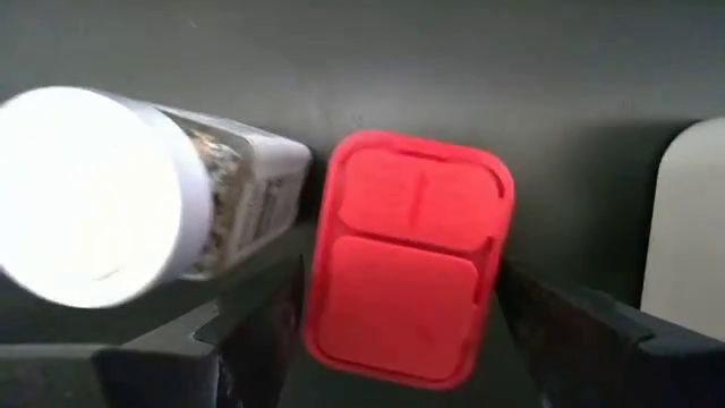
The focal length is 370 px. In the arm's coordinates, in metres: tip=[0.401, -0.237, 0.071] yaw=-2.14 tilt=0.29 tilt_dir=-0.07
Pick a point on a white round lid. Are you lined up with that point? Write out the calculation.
White round lid: at (84, 195)
Going straight down, the gripper lands at: (400, 269)
Gap right in the picture ≈ -0.067 m
Gap up in the picture ≈ 0.023 m
Picture right, in the arm's axes = (cos(yaw), sin(yaw)) = (cos(-2.14), sin(-2.14)) = (-0.539, -0.842)
Picture up, in the arm's axes = (-sin(yaw), cos(yaw)) = (0.842, -0.539)
Move = gap right × picture right + gap up × picture up = -0.067 × (-0.539, -0.842) + 0.023 × (0.842, -0.539) = (0.055, 0.044) m
New position = tip + move = (0.401, -0.237) + (0.055, 0.044) = (0.456, -0.193) m
Length of the move = √(0.055² + 0.044²) = 0.070 m
Lined up (within 0.02 m)? 0.070 ≥ 0.02, so no
